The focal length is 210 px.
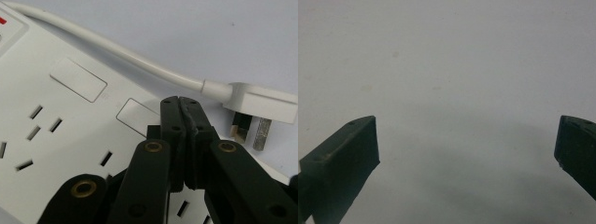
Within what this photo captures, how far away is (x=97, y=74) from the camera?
4.76 inches

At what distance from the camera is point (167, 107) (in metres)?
0.095

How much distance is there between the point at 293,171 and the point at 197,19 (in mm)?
129

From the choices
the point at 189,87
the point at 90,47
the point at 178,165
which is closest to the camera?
the point at 178,165

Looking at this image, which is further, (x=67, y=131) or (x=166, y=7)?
(x=166, y=7)

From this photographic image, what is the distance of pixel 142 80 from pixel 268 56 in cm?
9.9

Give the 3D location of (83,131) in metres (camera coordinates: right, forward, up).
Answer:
(-0.033, 0.110, -0.010)

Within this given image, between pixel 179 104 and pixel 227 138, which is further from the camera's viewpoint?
pixel 227 138

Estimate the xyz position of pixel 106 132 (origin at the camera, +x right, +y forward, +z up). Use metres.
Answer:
(-0.022, 0.111, -0.011)

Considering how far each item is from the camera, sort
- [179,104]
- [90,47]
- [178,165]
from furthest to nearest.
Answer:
[90,47], [179,104], [178,165]

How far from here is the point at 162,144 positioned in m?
0.073

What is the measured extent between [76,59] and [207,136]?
0.087 m

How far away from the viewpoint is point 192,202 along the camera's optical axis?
0.101m

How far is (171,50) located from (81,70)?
68 millimetres

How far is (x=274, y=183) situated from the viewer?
2.15 inches

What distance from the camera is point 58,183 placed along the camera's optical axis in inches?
4.05

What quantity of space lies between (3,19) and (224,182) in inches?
5.72

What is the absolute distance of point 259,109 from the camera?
0.109 m

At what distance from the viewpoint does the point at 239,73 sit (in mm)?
151

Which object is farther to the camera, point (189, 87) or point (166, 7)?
point (166, 7)

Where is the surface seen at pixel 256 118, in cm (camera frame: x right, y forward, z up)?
(7.1, 13.6, -0.4)

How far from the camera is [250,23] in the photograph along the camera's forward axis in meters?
0.165

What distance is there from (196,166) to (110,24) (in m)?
0.127
